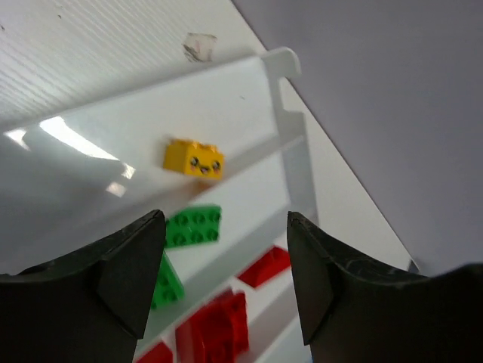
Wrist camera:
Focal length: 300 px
Operator: Sweeping your eyes across this photo in one direction, from which side, right or left, should you start so that the red lego at (275,261) is seen before the green brick at (195,226)?
Robot: right
Operator: Horizontally in the camera view, the space between the green brick at (195,226) and the red lego at (275,261) lies on which side of the red lego at (275,261), right or left?
Robot: left
